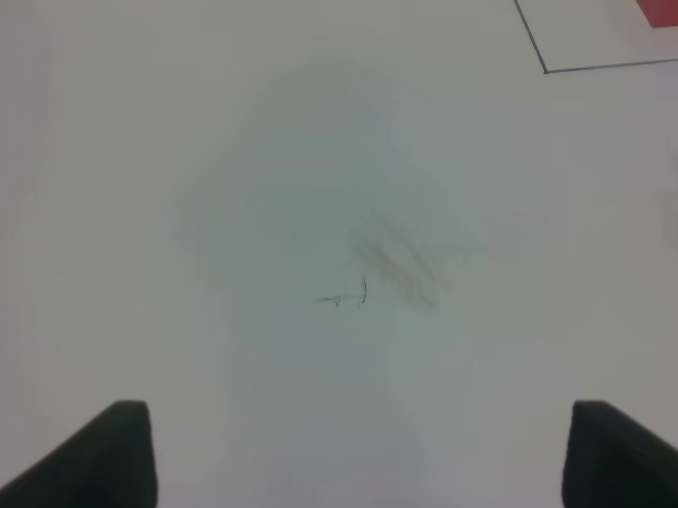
> I'd like the distance from the camera to the spot at (74, 152). [mm] Digits only.
463
> What depth does the camera see the spot at (544, 181) at (mm)? Digits only.
443
> What's the range from the camera to the spot at (475, 107) (mm)? Digits only.
482
